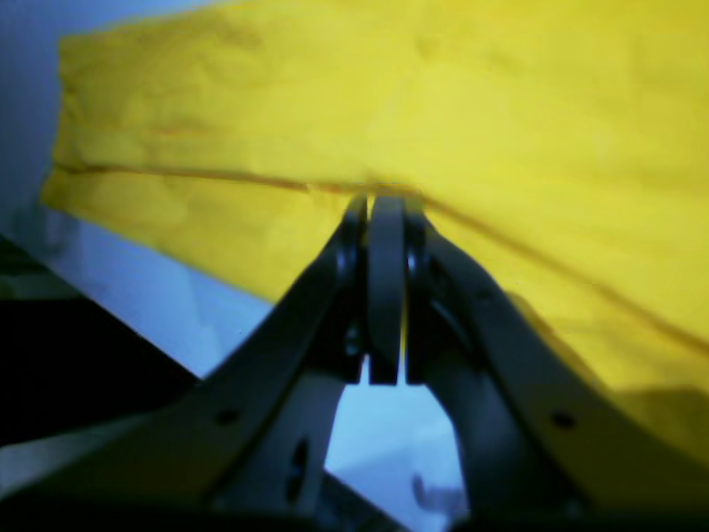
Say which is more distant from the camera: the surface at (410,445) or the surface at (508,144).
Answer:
The surface at (410,445)
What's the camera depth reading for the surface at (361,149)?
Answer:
269 millimeters
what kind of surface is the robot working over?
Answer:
It's a smooth, pale surface that looks white with a bluish tint.
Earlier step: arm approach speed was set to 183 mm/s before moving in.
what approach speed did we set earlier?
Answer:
The approach speed was set to 183 mm/s.
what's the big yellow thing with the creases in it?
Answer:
A piece of yellow fabric
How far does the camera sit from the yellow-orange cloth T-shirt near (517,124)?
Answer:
209 millimeters
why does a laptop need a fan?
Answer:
The fan moves heat away from parts like the processor so they don't overheat.
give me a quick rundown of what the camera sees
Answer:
A black gripper is pointing at a large, creased yellow cloth lying on a pale surface. The image is blurry, and there's a dark area at the lower left past the edge of the surface.
